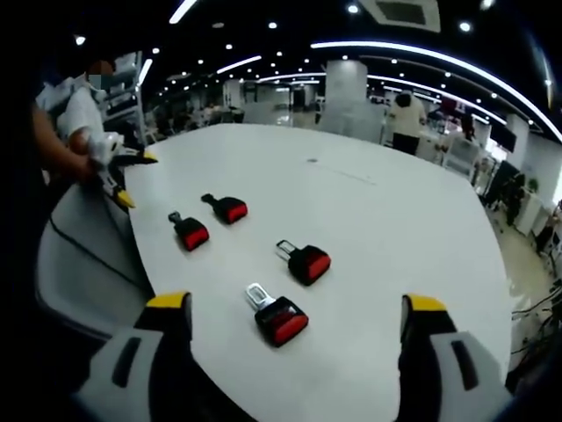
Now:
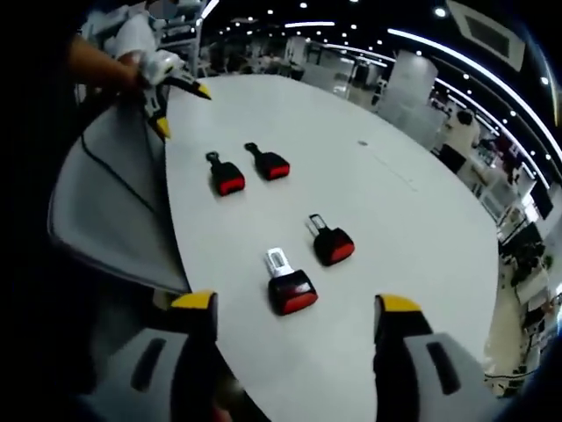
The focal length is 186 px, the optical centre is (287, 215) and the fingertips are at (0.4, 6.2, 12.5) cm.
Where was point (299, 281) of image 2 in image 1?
[284, 308]
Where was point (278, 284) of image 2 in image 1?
[264, 316]
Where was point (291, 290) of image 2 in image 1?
[278, 319]
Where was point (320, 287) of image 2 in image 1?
[306, 307]
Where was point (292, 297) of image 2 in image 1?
[282, 325]
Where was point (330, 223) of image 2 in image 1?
[299, 244]
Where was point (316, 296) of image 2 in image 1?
[306, 318]
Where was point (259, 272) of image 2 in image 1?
[243, 310]
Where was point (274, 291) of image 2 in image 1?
[262, 324]
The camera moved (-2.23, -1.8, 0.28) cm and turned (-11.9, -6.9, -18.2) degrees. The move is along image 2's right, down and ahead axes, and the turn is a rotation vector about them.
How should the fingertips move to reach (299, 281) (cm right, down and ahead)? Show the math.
Match in image 1: (284, 308)
Lens distortion: too large to triangulate
Depth by eye ≈ 21.3 cm
Right of the camera ≈ 1.5 cm
Down from the camera ≈ 8.0 cm
Offset = (right, down, depth) − fingertips = (1.5, 8.0, 21.3) − (0.4, 6.2, 12.5) = (1.1, 1.8, 8.8) cm
Between the fingers? no
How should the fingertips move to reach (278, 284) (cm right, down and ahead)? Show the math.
Match in image 1: (264, 316)
Lens distortion: too large to triangulate
Depth by eye ≈ 20.7 cm
Right of the camera ≈ -1.0 cm
Down from the camera ≈ 8.1 cm
Offset = (right, down, depth) − fingertips = (-1.0, 8.1, 20.7) − (0.4, 6.2, 12.5) = (-1.4, 1.9, 8.2) cm
Between the fingers? no
